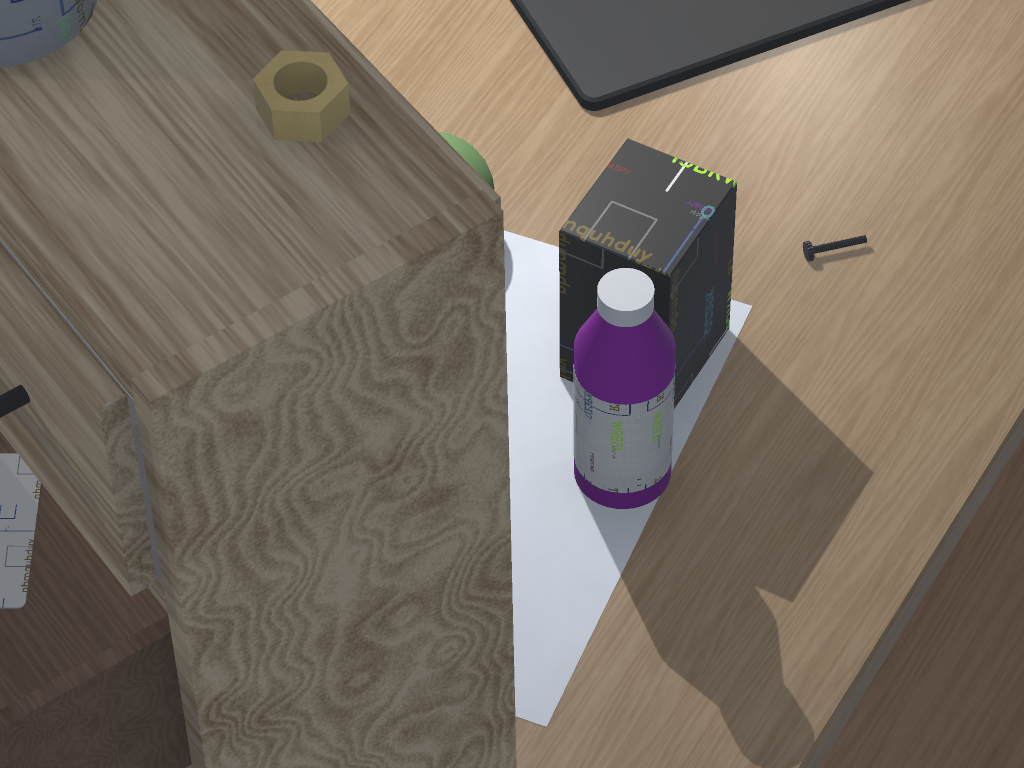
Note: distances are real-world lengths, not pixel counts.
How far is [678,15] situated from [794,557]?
412mm

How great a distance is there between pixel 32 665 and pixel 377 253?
31.5 centimetres

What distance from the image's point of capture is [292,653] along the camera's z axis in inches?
55.75

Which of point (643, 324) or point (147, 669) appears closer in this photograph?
point (147, 669)

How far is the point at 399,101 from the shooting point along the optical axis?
1.338 metres

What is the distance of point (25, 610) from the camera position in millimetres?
1517

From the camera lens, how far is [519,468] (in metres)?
1.928

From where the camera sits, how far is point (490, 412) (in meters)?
1.387

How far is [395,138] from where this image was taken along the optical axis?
1325 millimetres

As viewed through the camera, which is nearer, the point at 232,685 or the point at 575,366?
the point at 232,685

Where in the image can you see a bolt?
[830,246]

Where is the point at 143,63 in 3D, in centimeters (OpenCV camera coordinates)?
(-14.5, -12.6, 135.3)

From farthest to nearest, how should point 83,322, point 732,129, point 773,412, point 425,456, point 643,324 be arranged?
point 732,129 > point 773,412 > point 643,324 > point 425,456 > point 83,322

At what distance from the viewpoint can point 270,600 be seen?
1380 millimetres

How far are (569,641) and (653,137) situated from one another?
0.375 meters

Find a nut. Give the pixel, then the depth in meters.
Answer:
[298, 79], 1.336 meters

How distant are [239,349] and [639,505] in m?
0.676

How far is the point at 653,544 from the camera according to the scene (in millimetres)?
1893

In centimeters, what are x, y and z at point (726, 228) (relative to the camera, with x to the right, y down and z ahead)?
(11.9, -8.6, 190.7)
